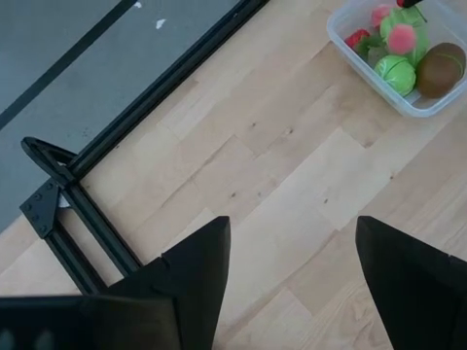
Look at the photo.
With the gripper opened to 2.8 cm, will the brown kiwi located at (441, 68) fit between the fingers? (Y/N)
N.
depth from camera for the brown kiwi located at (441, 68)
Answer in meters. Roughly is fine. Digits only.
0.35
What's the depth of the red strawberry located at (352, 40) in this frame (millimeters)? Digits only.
402
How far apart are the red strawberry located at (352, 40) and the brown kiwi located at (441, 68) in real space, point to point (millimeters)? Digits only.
113
